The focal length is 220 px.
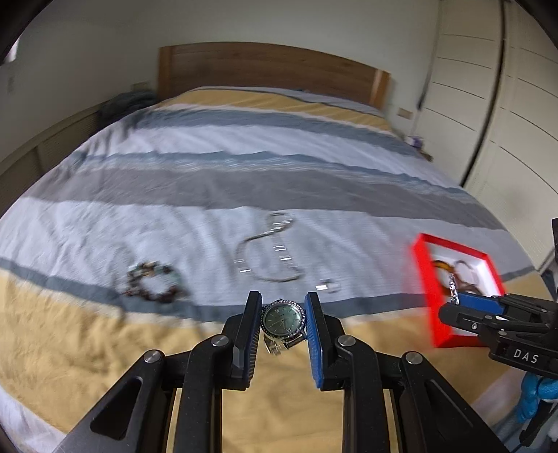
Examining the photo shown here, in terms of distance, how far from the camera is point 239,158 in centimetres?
54.3

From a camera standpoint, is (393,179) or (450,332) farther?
(393,179)

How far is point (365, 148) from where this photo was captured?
817mm

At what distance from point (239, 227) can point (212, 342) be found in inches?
10.32

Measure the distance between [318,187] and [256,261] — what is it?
0.801 feet

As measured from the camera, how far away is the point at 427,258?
0.969 feet

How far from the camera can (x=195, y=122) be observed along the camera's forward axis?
0.838m

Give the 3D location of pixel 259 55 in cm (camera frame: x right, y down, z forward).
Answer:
(-15.2, -127.7, 130.5)

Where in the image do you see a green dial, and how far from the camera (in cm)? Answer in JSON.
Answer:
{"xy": [282, 317], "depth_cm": 10.2}

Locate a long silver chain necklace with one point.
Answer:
(267, 255)

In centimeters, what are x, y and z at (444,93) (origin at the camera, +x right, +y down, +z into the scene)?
(145.6, -122.6, 131.9)

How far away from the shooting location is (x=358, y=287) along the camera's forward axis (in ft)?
0.880

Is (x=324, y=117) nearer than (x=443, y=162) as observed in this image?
Yes

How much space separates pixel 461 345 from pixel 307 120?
1.106m

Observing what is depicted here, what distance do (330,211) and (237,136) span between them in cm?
44.9

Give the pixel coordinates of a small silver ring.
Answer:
[329, 285]

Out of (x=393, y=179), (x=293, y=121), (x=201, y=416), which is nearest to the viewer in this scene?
(x=201, y=416)

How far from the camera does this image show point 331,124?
3.619ft

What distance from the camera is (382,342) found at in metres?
0.207

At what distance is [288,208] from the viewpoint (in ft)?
1.275
